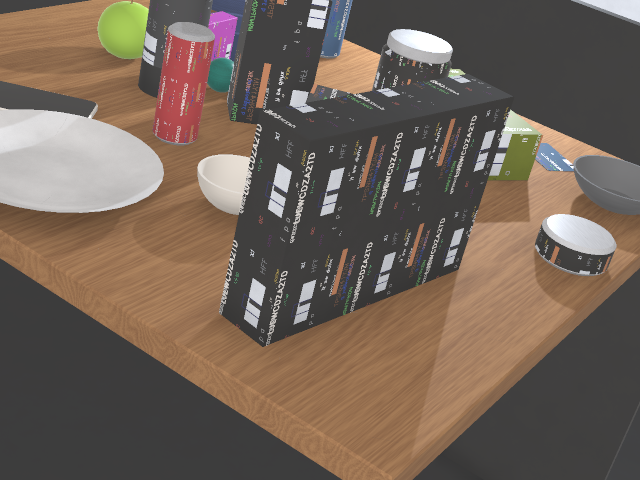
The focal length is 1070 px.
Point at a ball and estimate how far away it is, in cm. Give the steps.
Pixel: (220, 74)
Endpoints: (217, 91), (223, 58)
Size in the image = √((223 − 217)² + (91 − 58)²) = 34 px
Real size ≈ 4.4 cm
Distance from the camera = focal length × real size / size in the image = 1070 × 4.4 / 34 = 138.5 cm
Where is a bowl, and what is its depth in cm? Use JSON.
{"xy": [610, 180], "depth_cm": 140.7}
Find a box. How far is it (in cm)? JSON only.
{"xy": [358, 201], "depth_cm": 91.9}
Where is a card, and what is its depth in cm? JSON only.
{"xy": [552, 159], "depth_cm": 145.8}
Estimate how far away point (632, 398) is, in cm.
180.6
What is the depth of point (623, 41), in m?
1.64
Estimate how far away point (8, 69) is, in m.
1.33
